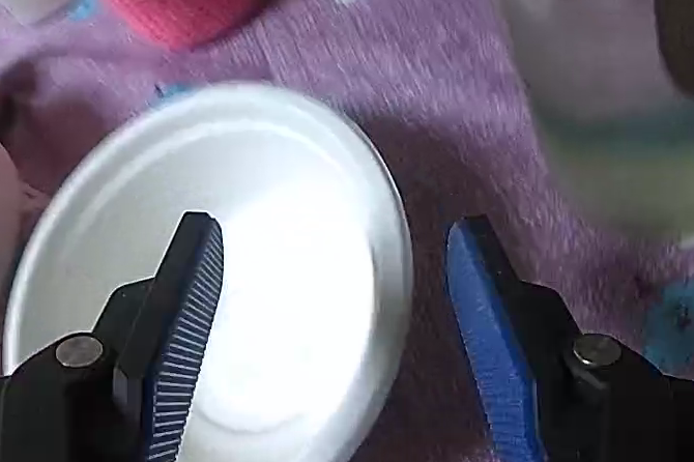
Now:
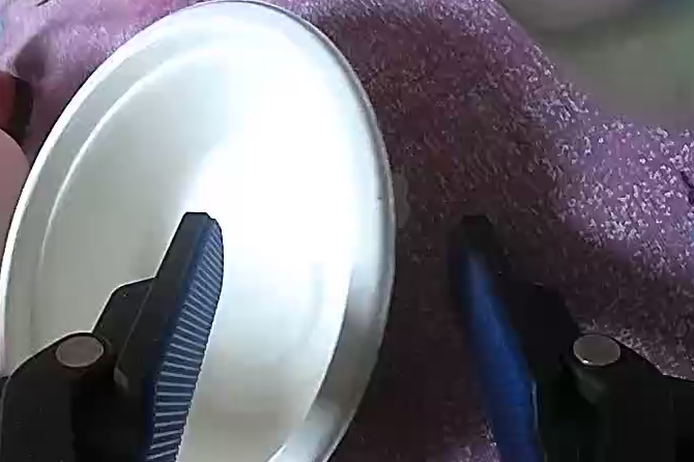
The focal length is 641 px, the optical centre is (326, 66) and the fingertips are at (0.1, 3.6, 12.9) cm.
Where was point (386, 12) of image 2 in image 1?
[408, 115]
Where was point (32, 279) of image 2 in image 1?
[44, 302]
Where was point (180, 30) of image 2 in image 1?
[220, 99]
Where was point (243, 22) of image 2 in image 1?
[282, 103]
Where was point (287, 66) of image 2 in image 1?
[319, 148]
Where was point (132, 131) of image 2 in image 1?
[160, 181]
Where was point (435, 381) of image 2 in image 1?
[421, 412]
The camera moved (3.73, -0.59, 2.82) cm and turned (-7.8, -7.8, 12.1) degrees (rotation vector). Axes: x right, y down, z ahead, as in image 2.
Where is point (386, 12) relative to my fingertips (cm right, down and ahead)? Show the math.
Match in image 1: (408, 115)
Lens distortion: small
With the camera's turn undone = (408, 115) rotated by (7.8, 7.8, -12.1) degrees = (498, 0)
Disparity in x = 498 - 386 = 112 px
Pixels from centre = 498 - 326 = 172 px
Depth = (focal length · move right - pixels from centre · move ahead) / disparity = (641 · 3.73 - 172 · 2.82) / 112 = (2390.93 - 485.04) / 112 = 1905.89 / 112 = 17.0 cm
Right of the camera = (x - centre x) · depth / focal length = (386 - 326) · 17.0 / 641 = 1.6 cm
Down from the camera = (y - centre y) · depth / focal length = (12 - 66) · 17.0 / 641 = -1.4 cm
Offset = (right, down, depth) - fingertips = (1.6, -1.4, 17.0) - (0.1, 3.6, 12.9) = (1.5, -5.0, 4.1) cm
Between the fingers? no
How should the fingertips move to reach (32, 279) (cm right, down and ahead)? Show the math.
Match in image 1: (44, 302)
Lens distortion: significant, but it mostly cancels in the depth
With the camera's turn undone = (44, 302) rotated by (7.8, 7.8, -12.1) degrees = (193, 240)
Disparity in x = 193 - 32 = 161 px
Pixels from centre = 193 - 326 = -133 px
Depth = (focal length · move right - pixels from centre · move ahead) / disparity = (641 · 3.73 - (-133) · 2.82) / 161 = (2390.93 - (-375.06)) / 161 = 2765.99 / 161 = 17.2 cm
Right of the camera ≈ -9.0 cm
Down from the camera ≈ 6.4 cm
Offset = (right, down, depth) - fingertips = (-9.0, 6.4, 17.2) - (0.1, 3.6, 12.9) = (-9.1, 2.8, 4.3) cm
Between the fingers? no
